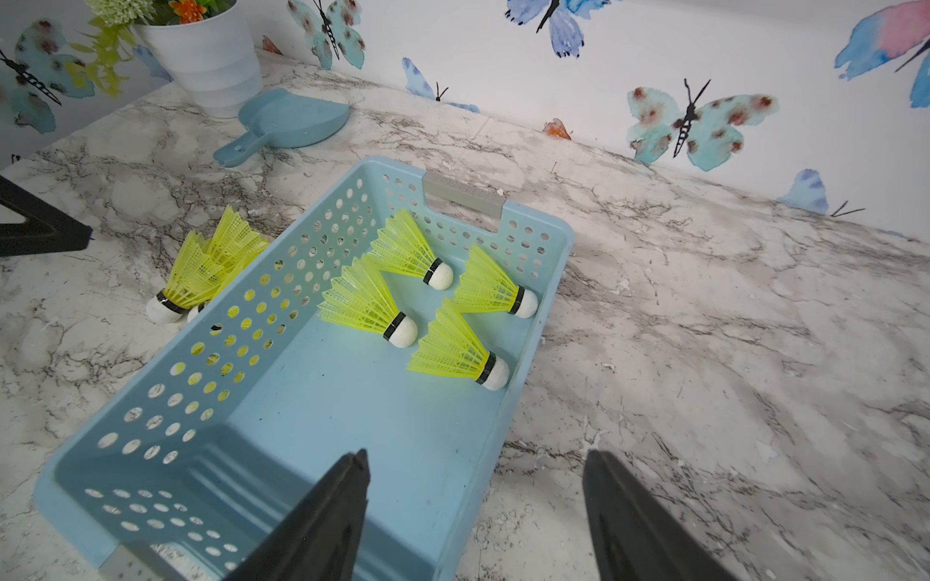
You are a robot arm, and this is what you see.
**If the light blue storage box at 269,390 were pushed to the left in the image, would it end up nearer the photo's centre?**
No.

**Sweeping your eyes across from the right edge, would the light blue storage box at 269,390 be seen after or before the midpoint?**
After.

